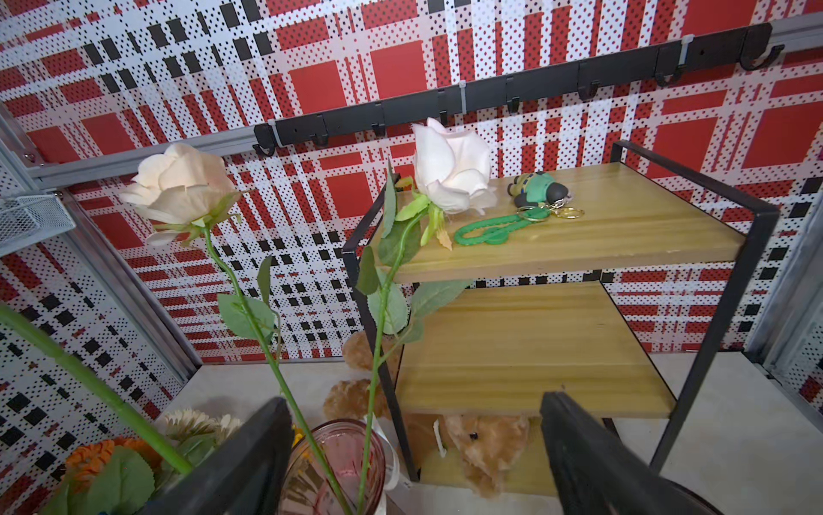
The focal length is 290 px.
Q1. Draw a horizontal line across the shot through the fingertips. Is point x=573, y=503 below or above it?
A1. In the shot, point x=573, y=503 is below the fingertips.

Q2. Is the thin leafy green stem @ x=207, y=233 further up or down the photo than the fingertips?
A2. The thin leafy green stem @ x=207, y=233 is further up in the photo.

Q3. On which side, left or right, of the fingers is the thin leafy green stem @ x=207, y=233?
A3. Left, that's it.

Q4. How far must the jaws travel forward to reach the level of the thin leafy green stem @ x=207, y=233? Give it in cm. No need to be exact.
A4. 17 centimeters from the fingertips.

